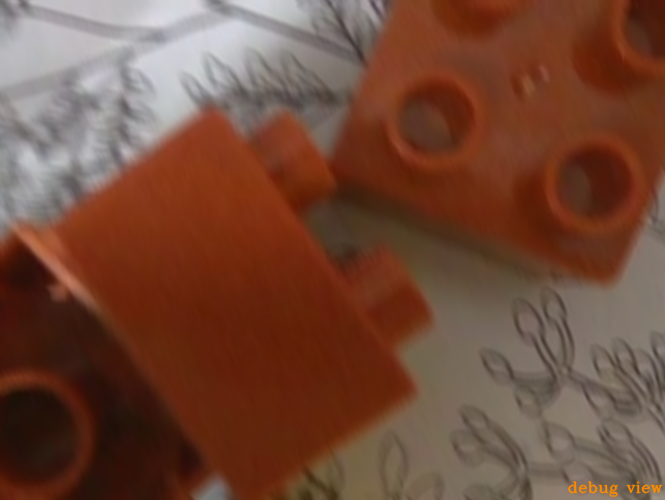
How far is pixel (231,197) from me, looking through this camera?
About 0.07 m
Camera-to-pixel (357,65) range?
About 0.11 m
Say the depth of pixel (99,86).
About 0.10 m
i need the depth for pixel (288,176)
About 0.08 m
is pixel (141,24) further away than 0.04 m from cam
Yes
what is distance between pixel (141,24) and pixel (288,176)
About 0.04 m
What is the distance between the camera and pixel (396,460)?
About 0.11 m
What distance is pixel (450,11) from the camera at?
About 0.09 m
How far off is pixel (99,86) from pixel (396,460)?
About 0.06 m
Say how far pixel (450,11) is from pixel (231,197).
About 0.03 m
